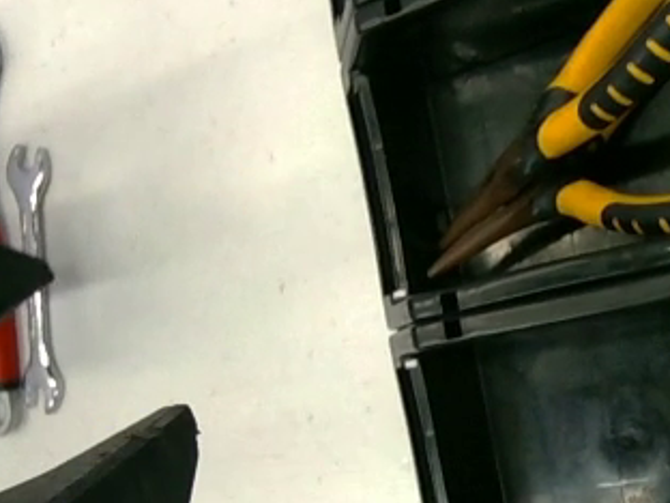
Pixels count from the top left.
### does the spot at pixel (164,37) exceed 0.2 meters in distance from the camera
Yes.

### Depth of the spot at pixel (417,216) from the viewer? Roughly is fine.
Approximately 0.36 meters.

### Say the depth of the tray at (383,74). Roughly is fine.
Approximately 0.36 meters.

### What's the range from the camera to the spot at pixel (183,461)? Roughly is fine.
Approximately 0.15 meters.

### Seen from the camera, which is farther off, the spot at pixel (484,228) or the spot at pixel (119,323)?
The spot at pixel (119,323).

### So how far away from us is the spot at pixel (248,476) in this picture? Roughly is fine.
Approximately 0.44 meters.

